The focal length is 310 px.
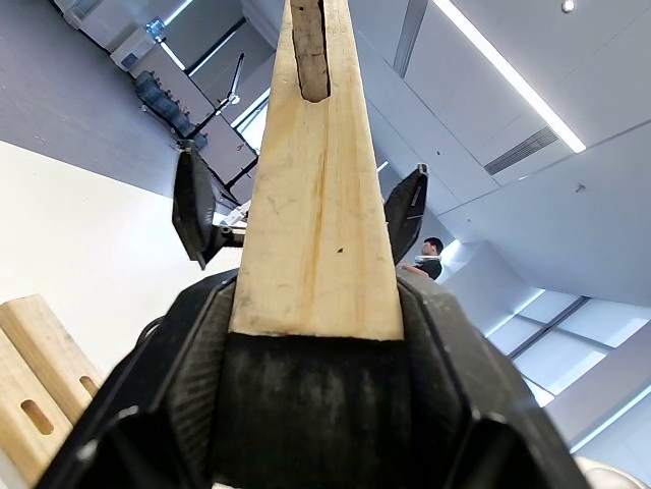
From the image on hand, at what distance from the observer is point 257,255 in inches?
3.22

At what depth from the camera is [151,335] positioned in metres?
0.06

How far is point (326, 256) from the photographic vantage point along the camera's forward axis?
0.264ft

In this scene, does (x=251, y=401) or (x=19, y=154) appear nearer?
(x=251, y=401)

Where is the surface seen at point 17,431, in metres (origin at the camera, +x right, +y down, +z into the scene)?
(-0.212, 0.118, 0.207)

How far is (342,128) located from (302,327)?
0.229 ft

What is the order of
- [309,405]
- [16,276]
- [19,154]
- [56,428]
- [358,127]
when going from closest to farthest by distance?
[309,405]
[358,127]
[56,428]
[16,276]
[19,154]

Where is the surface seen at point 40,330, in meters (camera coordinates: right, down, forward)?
(-0.250, 0.062, 0.270)

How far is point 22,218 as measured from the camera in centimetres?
36.7

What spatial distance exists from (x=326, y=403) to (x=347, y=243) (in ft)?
0.13

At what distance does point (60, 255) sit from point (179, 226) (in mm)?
342

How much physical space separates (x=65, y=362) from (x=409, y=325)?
1.071 ft

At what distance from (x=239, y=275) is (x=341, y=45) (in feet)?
0.37

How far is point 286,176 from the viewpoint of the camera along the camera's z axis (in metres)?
0.10

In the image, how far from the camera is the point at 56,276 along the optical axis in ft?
1.16

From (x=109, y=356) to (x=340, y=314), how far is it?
1.220 ft

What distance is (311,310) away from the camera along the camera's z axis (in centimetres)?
7.3

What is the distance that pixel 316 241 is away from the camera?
0.08 metres

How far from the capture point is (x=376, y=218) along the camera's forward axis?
0.09m

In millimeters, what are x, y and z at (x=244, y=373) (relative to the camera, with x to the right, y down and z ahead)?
(-18, 25, 68)

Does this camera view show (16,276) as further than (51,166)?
No

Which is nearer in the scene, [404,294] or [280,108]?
[404,294]

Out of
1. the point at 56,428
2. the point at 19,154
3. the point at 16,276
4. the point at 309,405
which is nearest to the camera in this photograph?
the point at 309,405
